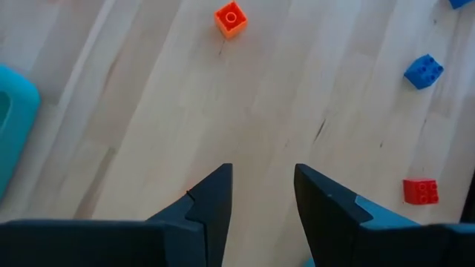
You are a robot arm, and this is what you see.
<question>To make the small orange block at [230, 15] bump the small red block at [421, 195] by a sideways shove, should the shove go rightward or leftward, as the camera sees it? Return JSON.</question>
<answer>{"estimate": "rightward"}</answer>
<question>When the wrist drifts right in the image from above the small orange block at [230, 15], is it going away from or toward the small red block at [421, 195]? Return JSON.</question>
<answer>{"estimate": "toward"}</answer>
